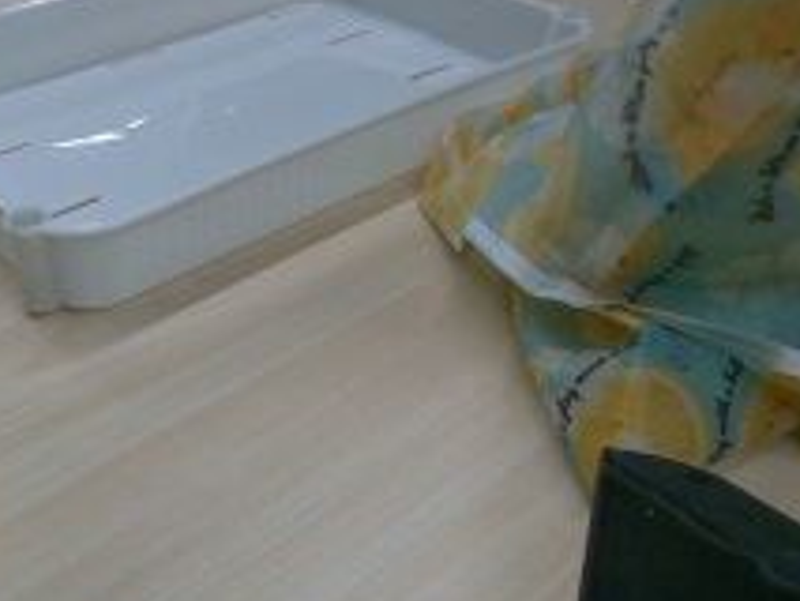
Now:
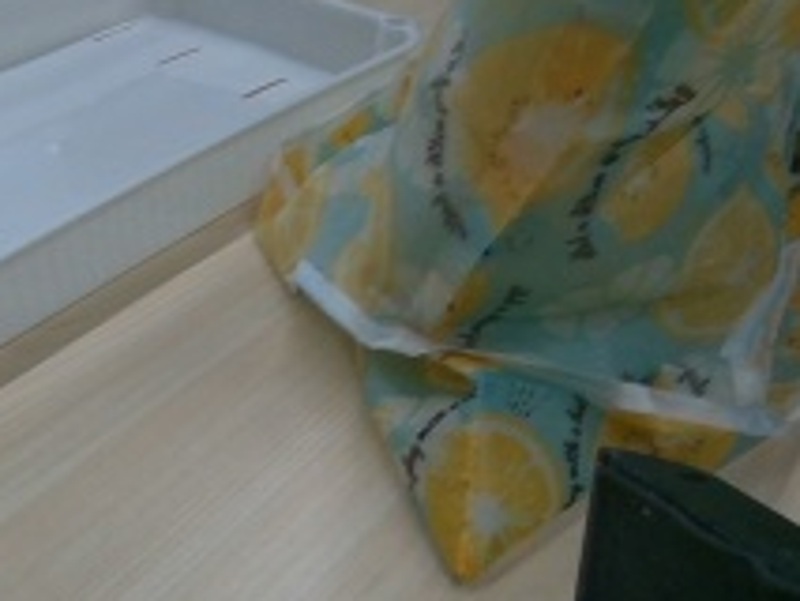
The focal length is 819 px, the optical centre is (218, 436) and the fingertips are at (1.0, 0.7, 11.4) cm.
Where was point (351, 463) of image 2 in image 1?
[502, 406]
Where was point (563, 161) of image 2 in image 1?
[762, 119]
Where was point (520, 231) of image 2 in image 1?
[704, 188]
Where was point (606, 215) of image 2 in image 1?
[791, 180]
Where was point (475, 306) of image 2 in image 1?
[644, 263]
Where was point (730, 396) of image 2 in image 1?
out of view
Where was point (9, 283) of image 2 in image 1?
[200, 216]
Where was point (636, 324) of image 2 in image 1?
[798, 301]
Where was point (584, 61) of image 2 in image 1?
[798, 24]
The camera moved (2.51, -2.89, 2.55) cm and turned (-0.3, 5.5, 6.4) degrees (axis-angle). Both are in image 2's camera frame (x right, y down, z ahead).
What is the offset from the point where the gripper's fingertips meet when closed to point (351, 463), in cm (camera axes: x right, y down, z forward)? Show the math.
In image 1: (502, 406)
Lens distortion: small
Without the rotation = (502, 406) rotated by (0.3, -5.5, -6.4) degrees = (412, 376)
Parallax in y = 376 - 463 = -87 px
Pixels from centre = 376 - 436 = -60 px
Depth = (focal length · move down - pixels from centre · move ahead) / parallax = (819 · (-2.89) - (-60) · 2.55) / (-87) = (-2366.91 - (-153)) / (-87) = -2213.91 / (-87) = 25.4 cm
Right of the camera = (x - centre x) · depth / focal length = (351 - 218) · 25.4 / 819 = 4.1 cm
Down from the camera = (y - centre y) · depth / focal length = (463 - 436) · 25.4 / 819 = 0.8 cm
From the fingertips = (right, down, depth) - fingertips = (4.1, 0.8, 25.4) - (1.0, 0.7, 11.4) = (3.1, 0.1, 14.0) cm
Is that point where the fingertips would close? no
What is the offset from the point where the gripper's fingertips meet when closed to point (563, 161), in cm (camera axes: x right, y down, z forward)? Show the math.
In image 1: (762, 119)
Lens distortion: small
Without the rotation = (762, 119) rotated by (0.3, -5.5, -6.4) degrees = (620, 80)
Parallax in y = 80 - 161 = -81 px
Pixels from centre = 80 - 436 = -356 px
Depth = (focal length · move down - pixels from centre · move ahead) / parallax = (819 · (-2.89) - (-356) · 2.55) / (-81) = (-2366.91 - (-907.8)) / (-81) = -1459.11 / (-81) = 18.0 cm
Right of the camera = (x - centre x) · depth / focal length = (563 - 218) · 18.0 / 819 = 7.6 cm
Down from the camera = (y - centre y) · depth / focal length = (161 - 436) · 18.0 / 819 = -6.0 cm
From the fingertips = (right, down, depth) - fingertips = (7.6, -6.0, 18.0) - (1.0, 0.7, 11.4) = (6.6, -6.7, 6.6) cm
Is that point where the fingertips would close? no
